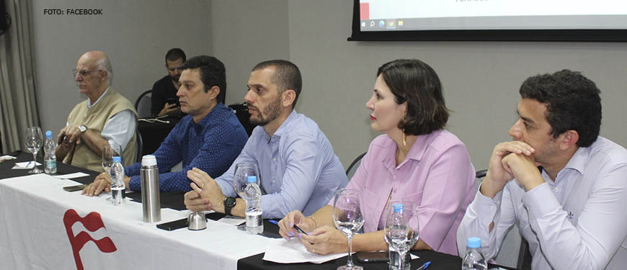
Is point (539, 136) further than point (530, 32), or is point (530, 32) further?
point (530, 32)

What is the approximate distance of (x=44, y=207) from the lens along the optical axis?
243cm

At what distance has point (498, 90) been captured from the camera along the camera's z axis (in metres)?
3.57

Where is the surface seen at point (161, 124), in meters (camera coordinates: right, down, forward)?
(-1.35, -0.09, 5.25)

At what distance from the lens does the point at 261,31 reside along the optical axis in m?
6.55

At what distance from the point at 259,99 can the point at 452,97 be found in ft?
5.49

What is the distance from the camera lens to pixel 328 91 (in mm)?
4492

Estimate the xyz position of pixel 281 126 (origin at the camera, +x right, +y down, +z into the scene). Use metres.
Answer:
(-0.14, -0.04, 2.56)

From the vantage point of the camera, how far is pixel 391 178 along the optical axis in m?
2.09

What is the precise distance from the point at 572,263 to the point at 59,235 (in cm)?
187

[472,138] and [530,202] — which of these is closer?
[530,202]

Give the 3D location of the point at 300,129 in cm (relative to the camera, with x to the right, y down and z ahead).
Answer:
(-6, -2, 248)

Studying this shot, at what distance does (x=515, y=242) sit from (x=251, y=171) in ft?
3.11

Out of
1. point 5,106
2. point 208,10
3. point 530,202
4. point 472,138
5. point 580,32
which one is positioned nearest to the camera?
point 530,202

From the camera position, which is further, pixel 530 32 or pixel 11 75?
pixel 11 75

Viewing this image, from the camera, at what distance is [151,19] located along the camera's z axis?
21.2ft

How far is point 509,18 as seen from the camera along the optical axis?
3.41m

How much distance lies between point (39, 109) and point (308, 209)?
4246 mm

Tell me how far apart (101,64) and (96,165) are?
63cm

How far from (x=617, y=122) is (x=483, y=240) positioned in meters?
1.81

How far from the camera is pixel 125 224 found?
2.06 metres

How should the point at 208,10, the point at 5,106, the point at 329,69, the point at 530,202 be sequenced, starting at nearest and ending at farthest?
the point at 530,202 < the point at 329,69 < the point at 5,106 < the point at 208,10

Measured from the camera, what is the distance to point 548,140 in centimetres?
171
